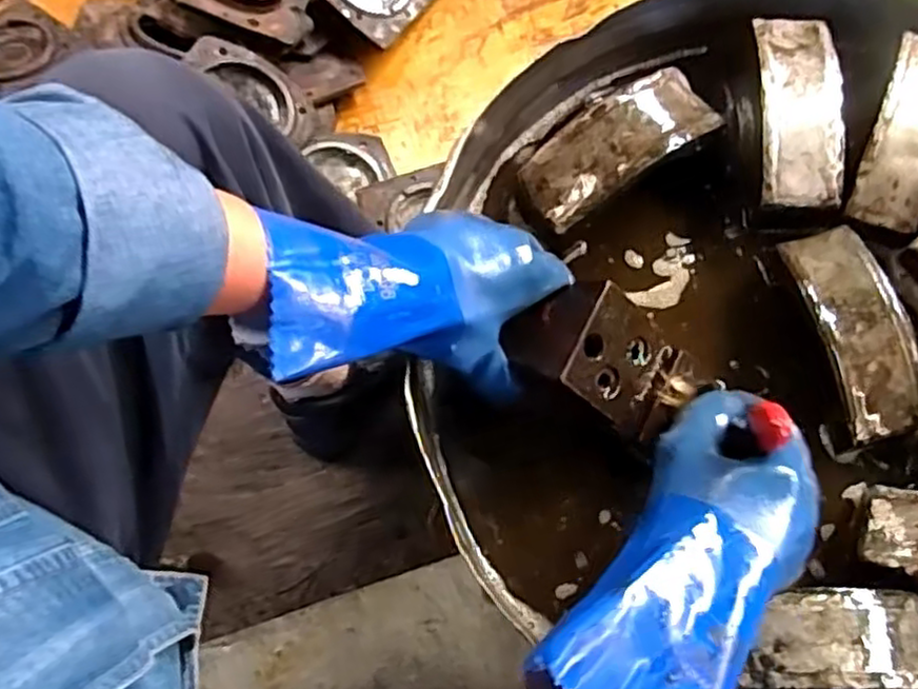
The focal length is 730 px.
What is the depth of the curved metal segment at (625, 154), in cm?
55.9
